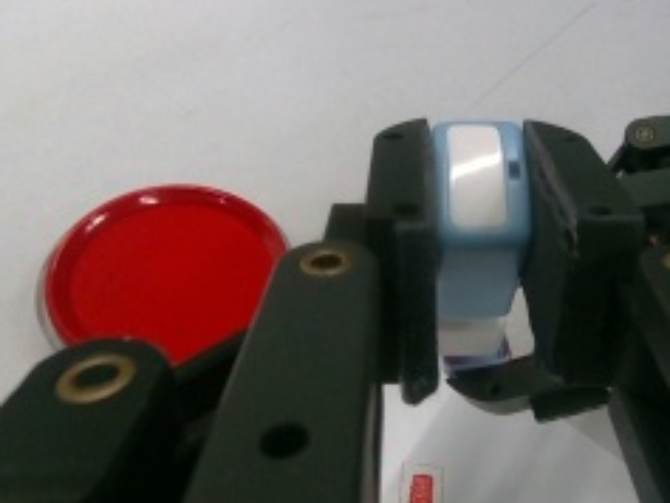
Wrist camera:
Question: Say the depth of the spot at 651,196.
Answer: approx. 13.8cm

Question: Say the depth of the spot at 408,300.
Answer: approx. 8.6cm

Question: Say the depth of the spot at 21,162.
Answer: approx. 25.6cm

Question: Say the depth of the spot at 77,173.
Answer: approx. 25.5cm

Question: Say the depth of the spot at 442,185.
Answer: approx. 10.0cm

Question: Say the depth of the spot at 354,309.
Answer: approx. 7.1cm

